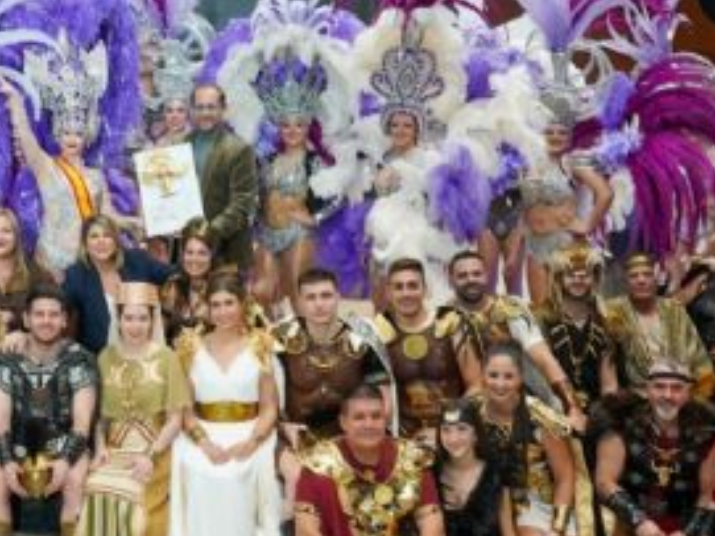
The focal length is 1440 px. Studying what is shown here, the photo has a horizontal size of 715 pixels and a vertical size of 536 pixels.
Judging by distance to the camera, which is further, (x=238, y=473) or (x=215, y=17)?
(x=215, y=17)

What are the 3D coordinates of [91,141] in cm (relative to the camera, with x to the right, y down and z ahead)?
(-114, -54, 609)

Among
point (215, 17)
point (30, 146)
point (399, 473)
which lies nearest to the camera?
point (399, 473)

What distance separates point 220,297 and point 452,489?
0.97 metres

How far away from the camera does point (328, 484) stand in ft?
13.9

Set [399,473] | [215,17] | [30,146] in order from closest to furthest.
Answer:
[399,473] < [30,146] < [215,17]

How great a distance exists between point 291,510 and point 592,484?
101 cm

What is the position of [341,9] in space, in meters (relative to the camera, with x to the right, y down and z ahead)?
(-0.08, -1.22, 6.82)

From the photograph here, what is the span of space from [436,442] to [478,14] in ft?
9.72

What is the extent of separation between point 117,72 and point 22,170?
2.10 feet

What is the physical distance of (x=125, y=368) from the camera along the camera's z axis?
473cm

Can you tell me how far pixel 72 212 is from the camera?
5.77m

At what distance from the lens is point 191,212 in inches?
229

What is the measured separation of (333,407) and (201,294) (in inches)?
28.4

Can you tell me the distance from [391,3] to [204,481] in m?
2.66

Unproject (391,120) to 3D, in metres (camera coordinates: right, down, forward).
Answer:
(0.14, -0.63, 6.21)

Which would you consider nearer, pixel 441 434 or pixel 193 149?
pixel 441 434

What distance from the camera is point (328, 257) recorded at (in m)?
6.43

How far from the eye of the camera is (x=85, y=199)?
5793 mm

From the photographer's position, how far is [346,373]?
4.79 meters

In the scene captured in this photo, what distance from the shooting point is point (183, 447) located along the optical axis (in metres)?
4.62

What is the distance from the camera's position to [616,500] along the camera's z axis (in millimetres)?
4757

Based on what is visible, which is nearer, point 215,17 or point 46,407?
point 46,407
